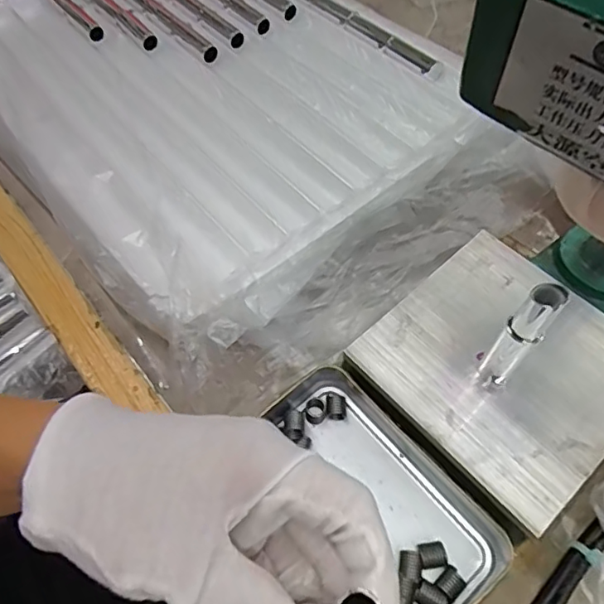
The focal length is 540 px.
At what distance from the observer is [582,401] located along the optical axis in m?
0.285

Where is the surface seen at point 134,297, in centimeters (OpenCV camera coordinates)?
(-10.2, -0.3, 32.5)

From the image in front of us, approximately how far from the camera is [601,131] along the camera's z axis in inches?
4.65

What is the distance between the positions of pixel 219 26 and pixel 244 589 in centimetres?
44.6

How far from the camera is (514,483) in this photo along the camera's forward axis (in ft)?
0.868

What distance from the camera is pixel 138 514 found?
17.7 cm

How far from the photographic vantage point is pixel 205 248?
0.338 m

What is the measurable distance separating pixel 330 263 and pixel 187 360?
113 millimetres

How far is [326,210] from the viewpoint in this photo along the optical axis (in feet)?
1.176

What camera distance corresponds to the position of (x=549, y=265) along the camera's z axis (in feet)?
1.121

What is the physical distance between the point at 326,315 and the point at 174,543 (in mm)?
197

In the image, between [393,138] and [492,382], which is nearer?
[492,382]

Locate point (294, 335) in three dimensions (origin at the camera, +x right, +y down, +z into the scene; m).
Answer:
(-0.005, 0.020, 0.331)

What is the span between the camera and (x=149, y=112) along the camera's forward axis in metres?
0.430

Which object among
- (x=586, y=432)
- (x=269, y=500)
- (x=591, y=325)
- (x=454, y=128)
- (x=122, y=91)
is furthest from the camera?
(x=122, y=91)

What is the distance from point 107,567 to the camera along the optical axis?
0.174m

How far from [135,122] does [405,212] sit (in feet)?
0.755

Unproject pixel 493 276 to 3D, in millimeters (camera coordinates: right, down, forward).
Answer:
(110, -15, 319)

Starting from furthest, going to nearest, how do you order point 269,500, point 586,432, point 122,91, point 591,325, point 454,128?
1. point 122,91
2. point 454,128
3. point 591,325
4. point 586,432
5. point 269,500

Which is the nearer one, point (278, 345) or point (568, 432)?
point (568, 432)

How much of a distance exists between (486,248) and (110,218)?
24.5cm

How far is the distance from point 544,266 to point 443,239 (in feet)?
0.213

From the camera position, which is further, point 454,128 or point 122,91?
point 122,91
